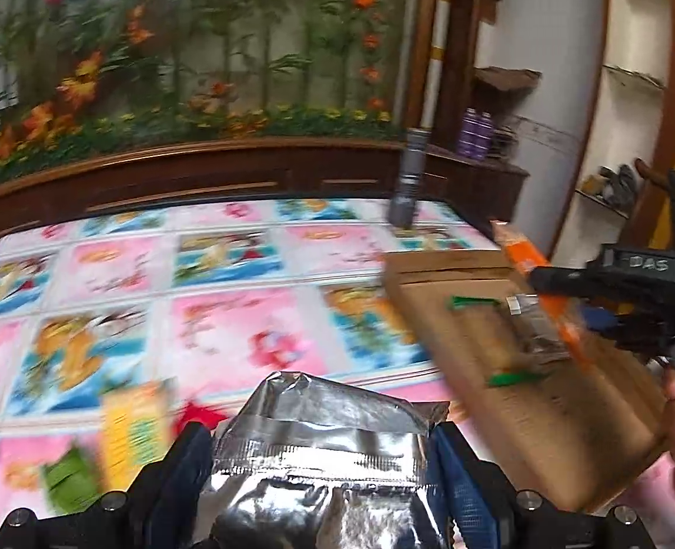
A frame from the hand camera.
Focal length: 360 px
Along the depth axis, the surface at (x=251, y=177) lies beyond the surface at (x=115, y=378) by 39.3 inches.
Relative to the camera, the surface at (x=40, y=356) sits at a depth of 9.3 inches.
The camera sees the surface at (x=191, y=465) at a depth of 3.3 inches.
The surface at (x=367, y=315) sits 13.4 inches from the camera.
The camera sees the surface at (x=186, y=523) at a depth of 2.8 inches.
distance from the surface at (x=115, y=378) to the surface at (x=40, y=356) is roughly 3.7 inches
